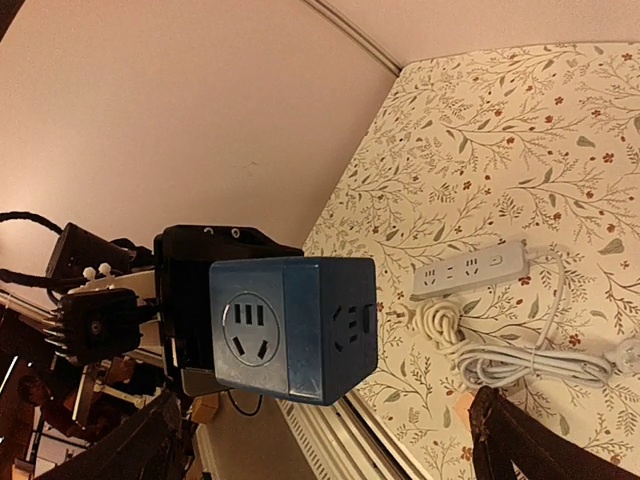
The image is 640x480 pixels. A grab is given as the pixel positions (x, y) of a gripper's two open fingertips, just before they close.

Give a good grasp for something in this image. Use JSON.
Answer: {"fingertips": [[471, 246], [474, 303]]}

